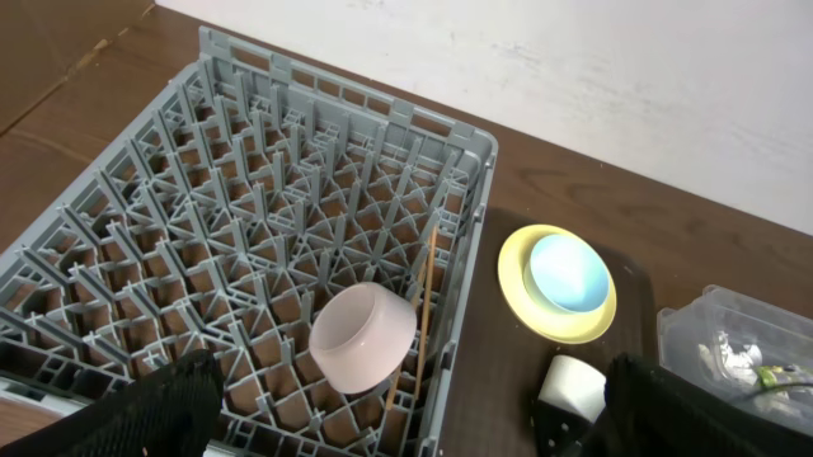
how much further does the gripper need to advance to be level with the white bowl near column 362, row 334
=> about 23.9 centimeters
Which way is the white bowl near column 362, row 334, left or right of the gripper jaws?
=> left
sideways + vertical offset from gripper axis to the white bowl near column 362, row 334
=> 4.4 centimeters left and 19.2 centimeters down
